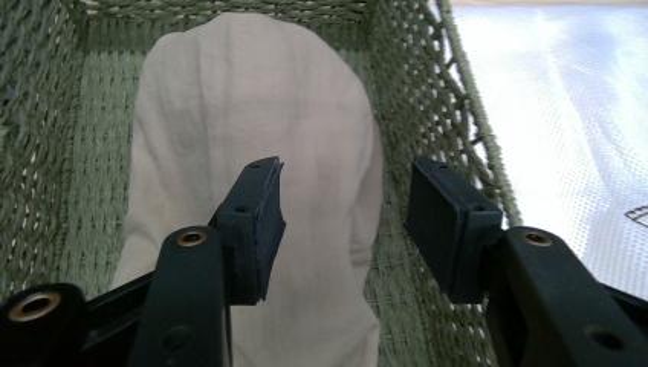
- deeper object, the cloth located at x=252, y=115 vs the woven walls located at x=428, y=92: the woven walls
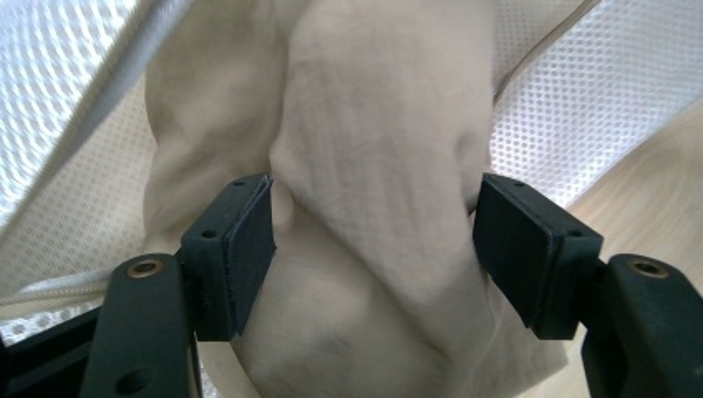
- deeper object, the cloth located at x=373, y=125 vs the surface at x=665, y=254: the surface at x=665, y=254
